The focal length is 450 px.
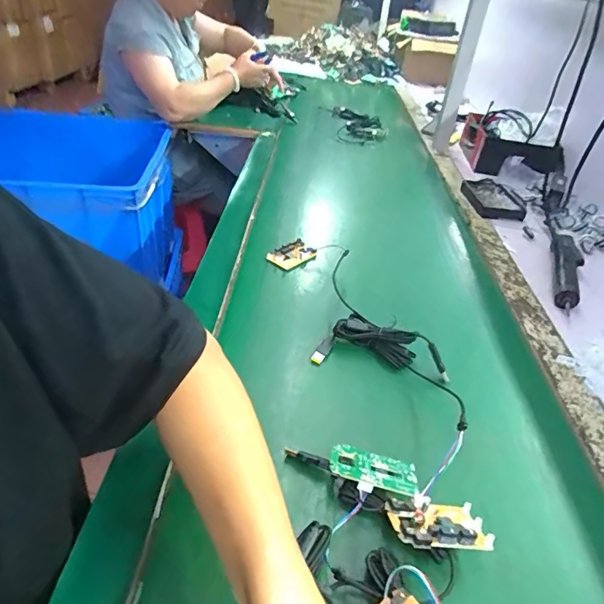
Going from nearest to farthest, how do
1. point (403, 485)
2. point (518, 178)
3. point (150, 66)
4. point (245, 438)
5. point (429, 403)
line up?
point (245, 438) → point (403, 485) → point (429, 403) → point (518, 178) → point (150, 66)

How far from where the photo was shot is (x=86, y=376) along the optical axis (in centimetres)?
28.6

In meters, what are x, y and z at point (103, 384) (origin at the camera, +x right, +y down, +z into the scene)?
(-0.130, 0.054, 0.293)

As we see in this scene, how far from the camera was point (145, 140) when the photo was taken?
4.390ft

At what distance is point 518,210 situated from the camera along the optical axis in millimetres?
924

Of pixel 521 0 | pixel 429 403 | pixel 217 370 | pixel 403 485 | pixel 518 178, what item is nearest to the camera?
pixel 217 370

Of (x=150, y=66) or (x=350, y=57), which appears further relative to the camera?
(x=350, y=57)

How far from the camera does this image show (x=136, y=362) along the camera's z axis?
0.304 m

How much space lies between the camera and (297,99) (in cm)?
167.1

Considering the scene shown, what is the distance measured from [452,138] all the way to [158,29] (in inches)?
36.78

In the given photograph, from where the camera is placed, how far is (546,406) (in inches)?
20.23

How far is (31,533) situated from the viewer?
29.3cm

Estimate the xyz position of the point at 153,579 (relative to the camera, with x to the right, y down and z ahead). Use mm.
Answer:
(-112, 209, 336)

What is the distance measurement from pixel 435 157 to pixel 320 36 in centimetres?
161.5

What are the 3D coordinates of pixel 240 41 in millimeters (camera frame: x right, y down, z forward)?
(-227, -959, 1644)

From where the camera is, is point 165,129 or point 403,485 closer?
point 403,485

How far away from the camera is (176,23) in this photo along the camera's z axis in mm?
1397

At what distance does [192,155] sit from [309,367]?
0.999 metres

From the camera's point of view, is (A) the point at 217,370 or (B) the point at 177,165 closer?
(A) the point at 217,370

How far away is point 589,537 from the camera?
1.253 ft

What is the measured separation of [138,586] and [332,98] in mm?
2068

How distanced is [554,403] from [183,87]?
1285 mm

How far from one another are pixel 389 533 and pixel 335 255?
1.453ft
